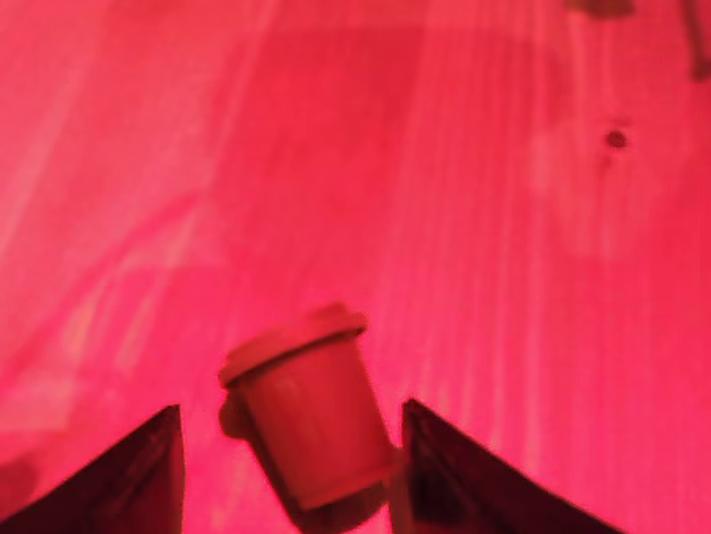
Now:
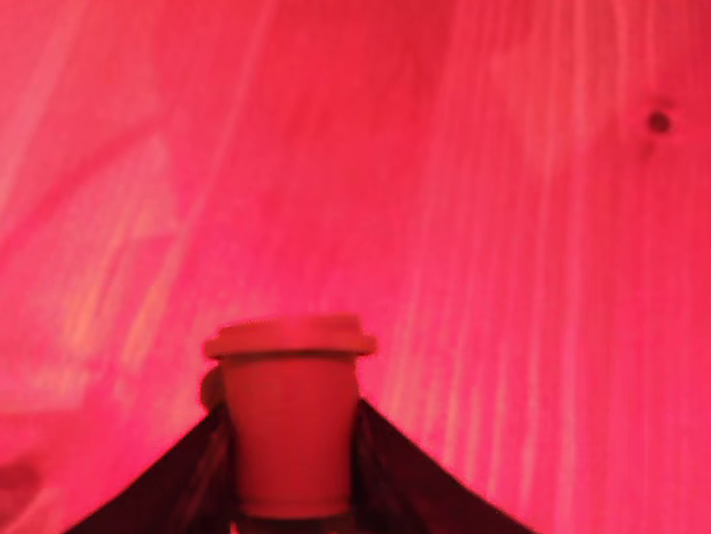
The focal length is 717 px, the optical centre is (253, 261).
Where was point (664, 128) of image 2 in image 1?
[621, 144]
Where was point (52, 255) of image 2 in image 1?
[54, 277]
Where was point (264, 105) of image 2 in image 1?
[247, 140]
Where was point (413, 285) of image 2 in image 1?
[383, 293]
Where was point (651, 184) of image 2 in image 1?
[610, 195]
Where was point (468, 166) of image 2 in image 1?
[435, 186]
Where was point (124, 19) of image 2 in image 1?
[122, 74]
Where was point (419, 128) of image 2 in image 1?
[389, 155]
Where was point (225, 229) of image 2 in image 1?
[209, 250]
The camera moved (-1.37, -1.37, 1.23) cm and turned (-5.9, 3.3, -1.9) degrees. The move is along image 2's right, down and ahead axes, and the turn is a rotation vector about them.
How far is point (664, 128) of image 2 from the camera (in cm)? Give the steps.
In image 1: (621, 144)
Lens distortion: small
With the camera's turn undone = (621, 144) rotated by (5.9, -3.3, 1.9) degrees = (582, 83)
Parallax in x = 582 − 664 = -82 px
Pixels from centre = 582 − 253 = 329 px
Depth = (focal length × move right − pixels from centre × move ahead) ÷ parallax = (717 × (-1.37) − 329 × 1.23) ÷ (-82) = (-982.29 − 404.67) ÷ (-82) = -1386.96 ÷ (-82) = 16.9 cm
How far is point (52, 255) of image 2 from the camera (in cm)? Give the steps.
In image 1: (54, 277)
Lens distortion: small
With the camera's turn undone = (54, 277) rotated by (5.9, -3.3, 1.9) degrees = (9, 195)
Parallax in y = 195 − 255 = -60 px
Pixels from centre = 195 − 261 = -66 px
Depth = (focal length × move down − pixels from centre × move ahead) ÷ parallax = (717 × (-1.37) − (-66) × 1.23) ÷ (-60) = (-982.29 − (-81.18)) ÷ (-60) = -901.11 ÷ (-60) = 15.0 cm
